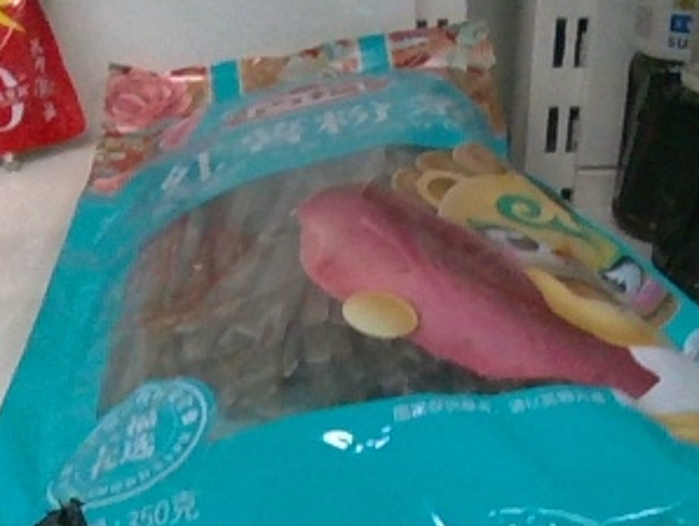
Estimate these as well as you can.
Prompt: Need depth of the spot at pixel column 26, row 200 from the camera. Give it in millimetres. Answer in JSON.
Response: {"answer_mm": 455}

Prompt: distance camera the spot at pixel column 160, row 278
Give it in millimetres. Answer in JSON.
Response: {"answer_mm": 319}

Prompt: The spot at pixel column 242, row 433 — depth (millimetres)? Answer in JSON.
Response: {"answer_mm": 230}

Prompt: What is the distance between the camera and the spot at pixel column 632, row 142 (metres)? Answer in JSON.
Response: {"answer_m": 0.500}

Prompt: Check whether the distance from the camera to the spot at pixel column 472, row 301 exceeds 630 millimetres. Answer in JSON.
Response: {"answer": false}

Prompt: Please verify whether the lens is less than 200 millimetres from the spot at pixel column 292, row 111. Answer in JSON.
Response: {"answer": false}

